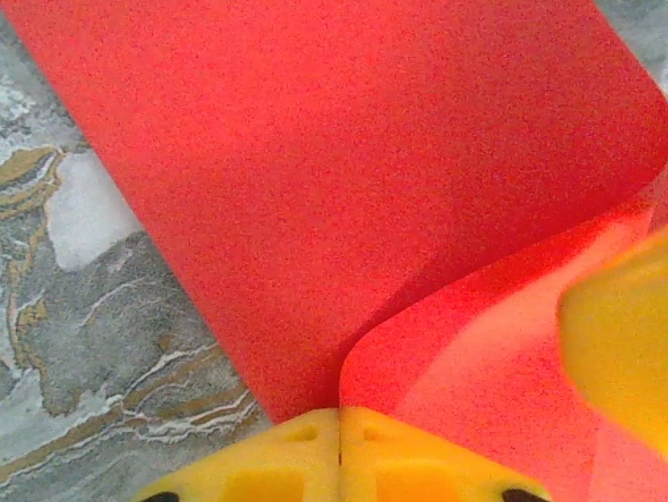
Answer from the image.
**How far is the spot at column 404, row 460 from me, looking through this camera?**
Looks like 7.1 cm.

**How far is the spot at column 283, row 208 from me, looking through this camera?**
Looks like 9.0 cm.

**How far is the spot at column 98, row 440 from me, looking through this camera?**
Looks like 8.5 cm.

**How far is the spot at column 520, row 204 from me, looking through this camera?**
Looks like 10.2 cm.

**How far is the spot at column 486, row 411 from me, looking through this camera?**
Looks like 10.0 cm.

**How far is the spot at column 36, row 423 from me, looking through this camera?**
Looks like 8.3 cm.

